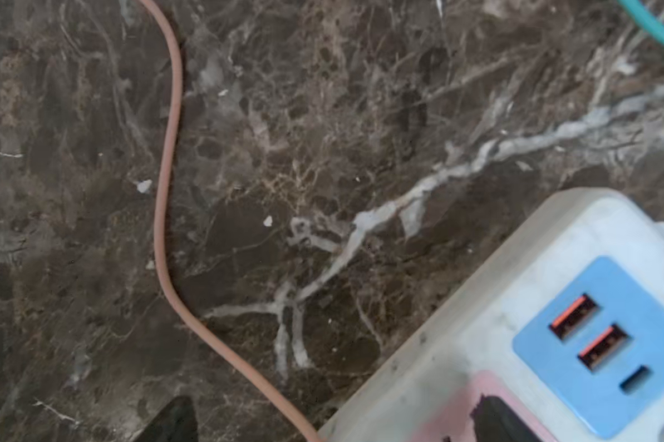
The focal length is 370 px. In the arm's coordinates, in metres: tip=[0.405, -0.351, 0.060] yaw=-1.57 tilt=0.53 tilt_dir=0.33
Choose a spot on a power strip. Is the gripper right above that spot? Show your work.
Power strip: pixel (595, 326)
Going straight down, the gripper lands at: (360, 352)
Offset right in the image: about 0.066 m
Offset up in the image: about 0.020 m
Image right, in the arm's axes = (cos(yaw), sin(yaw)) = (cos(-1.57), sin(-1.57)) = (0.001, -1.000)
Image up, in the arm's axes = (-sin(yaw), cos(yaw)) = (1.000, 0.001)
Move = offset right * image right + offset up * image up = 0.066 * (0.001, -1.000) + 0.020 * (1.000, 0.001) = (0.020, -0.066) m
Target = tip + move = (0.405, -0.351) + (0.020, -0.066) = (0.425, -0.417) m
Length of the move = sqrt(0.020^2 + (-0.066)^2) = 0.069 m
Lined up (within 0.02 m)? 0.069 >= 0.02, so no
